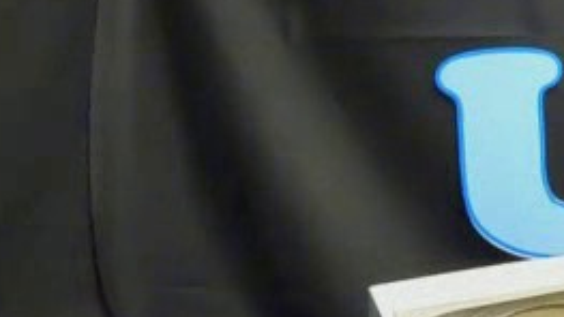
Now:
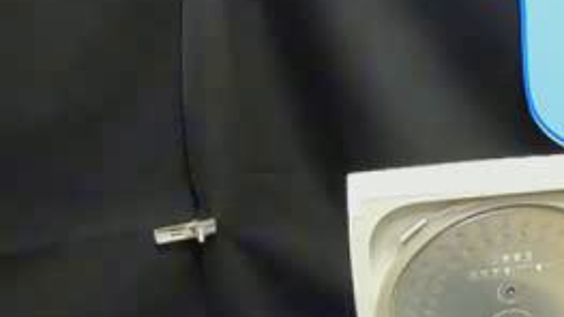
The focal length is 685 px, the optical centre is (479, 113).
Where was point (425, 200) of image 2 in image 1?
[459, 307]
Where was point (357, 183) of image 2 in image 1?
[385, 293]
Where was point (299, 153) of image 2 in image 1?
[220, 264]
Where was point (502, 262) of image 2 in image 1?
out of view
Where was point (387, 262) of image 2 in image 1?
out of view
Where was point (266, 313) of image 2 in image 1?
out of view
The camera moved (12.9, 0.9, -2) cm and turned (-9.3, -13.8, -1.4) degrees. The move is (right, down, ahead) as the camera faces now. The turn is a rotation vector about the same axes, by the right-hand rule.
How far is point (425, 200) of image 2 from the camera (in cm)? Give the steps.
Match in image 1: (459, 307)
Lens distortion: too large to triangulate
Depth by eye ≈ 46.0 cm
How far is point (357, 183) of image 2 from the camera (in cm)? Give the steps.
Match in image 1: (385, 293)
Lens distortion: too large to triangulate
Depth by eye ≈ 46.2 cm
